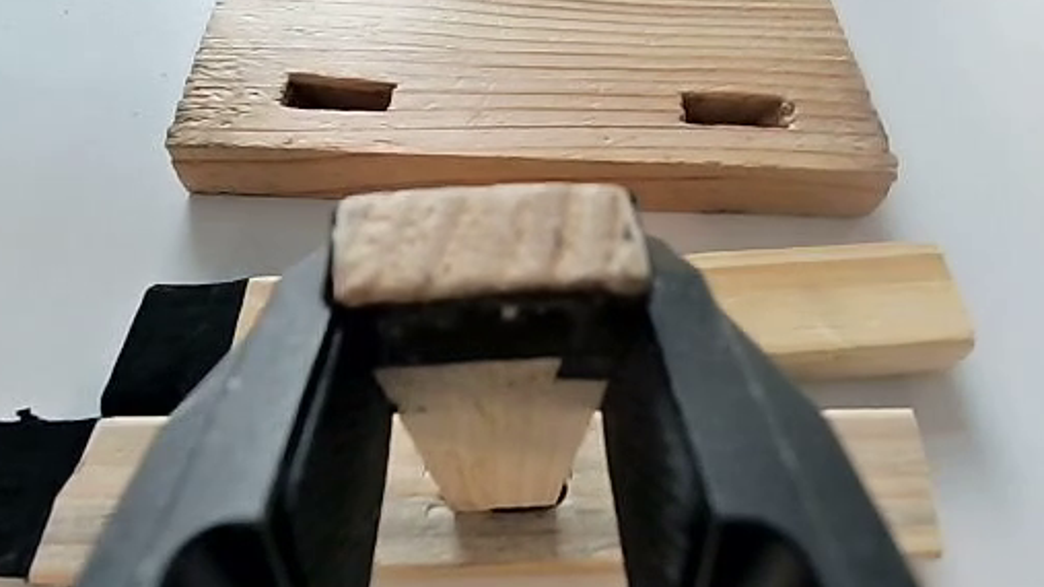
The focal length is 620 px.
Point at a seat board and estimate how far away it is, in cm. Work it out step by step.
Position in the image: (532, 66)
Edge pixels: (202, 44), (858, 69)
Size in pixels = sqrt((858 - 202)**2 + (69 - 44)**2) = 656 px
Physical size ~ 21.3 cm
Depth = focal length * physical size / size in pixels = 620 * 21.3 / 656 = 20.1 cm
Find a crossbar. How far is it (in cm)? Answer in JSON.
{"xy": [484, 246], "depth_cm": 6.9}
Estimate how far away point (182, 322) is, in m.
0.152
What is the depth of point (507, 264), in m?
0.067
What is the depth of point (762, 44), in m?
0.215
